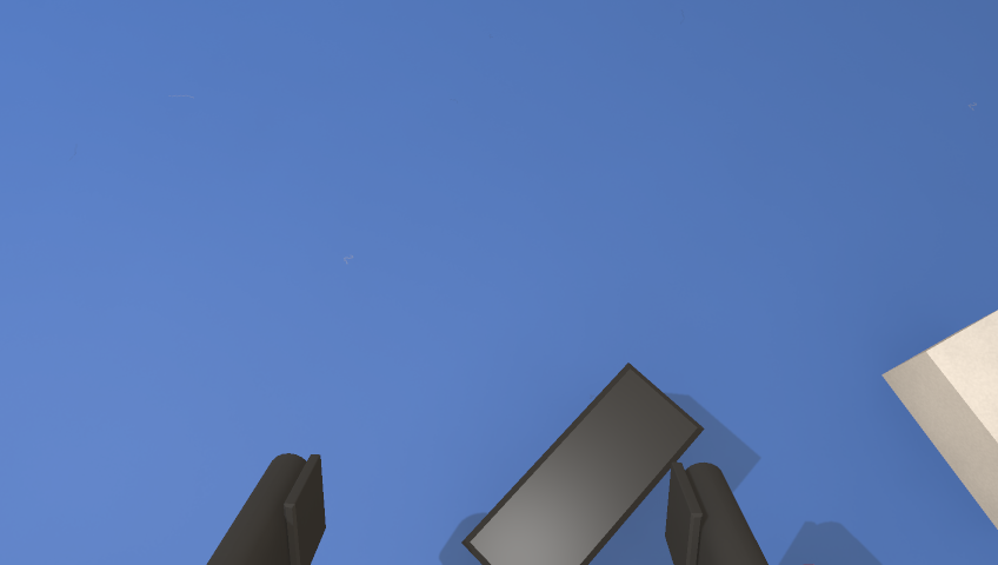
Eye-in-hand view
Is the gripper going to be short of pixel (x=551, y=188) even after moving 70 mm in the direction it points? yes
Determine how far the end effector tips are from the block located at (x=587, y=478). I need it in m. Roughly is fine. 0.03 m
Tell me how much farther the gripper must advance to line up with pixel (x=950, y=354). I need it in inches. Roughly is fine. 2 in
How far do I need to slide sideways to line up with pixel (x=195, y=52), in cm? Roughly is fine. left: 11 cm
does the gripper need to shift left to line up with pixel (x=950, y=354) no
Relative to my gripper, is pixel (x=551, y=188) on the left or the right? right
